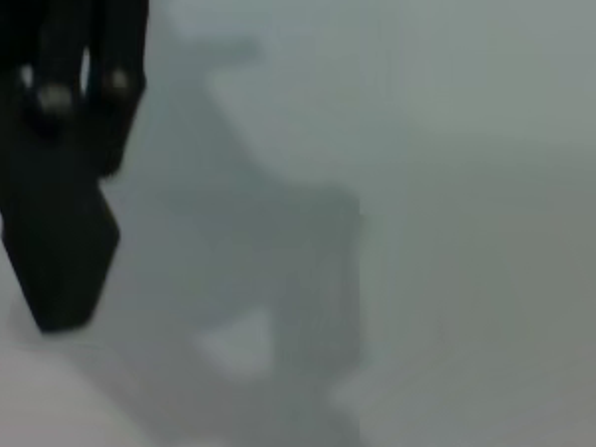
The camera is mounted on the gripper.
### Which is nearer to us in this shot, the point at 104,380 or the point at 285,40?
It looks like the point at 104,380 is nearer.

### Q: distance between the point at 181,376 and the point at 285,40?
It's about 4.4 inches.

### Determine whether the point at 428,430 or the point at 314,24 is closer to the camera.
The point at 428,430.

